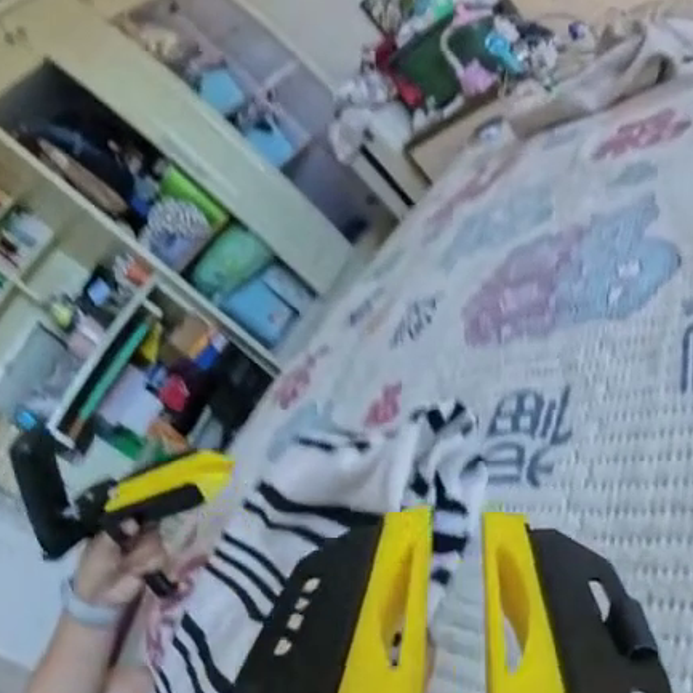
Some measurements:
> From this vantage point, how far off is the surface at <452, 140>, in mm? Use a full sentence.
Judging by eye, the surface at <452, 140> is 2030 mm from the camera.
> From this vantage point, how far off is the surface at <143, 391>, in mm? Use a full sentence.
Judging by eye, the surface at <143, 391> is 2701 mm from the camera.
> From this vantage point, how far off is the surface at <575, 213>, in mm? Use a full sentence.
Judging by eye, the surface at <575, 213> is 489 mm from the camera.
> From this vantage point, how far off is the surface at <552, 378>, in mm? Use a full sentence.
Judging by eye, the surface at <552, 378> is 317 mm from the camera.
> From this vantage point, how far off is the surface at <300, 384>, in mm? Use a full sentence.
Judging by eye, the surface at <300, 384> is 778 mm from the camera.
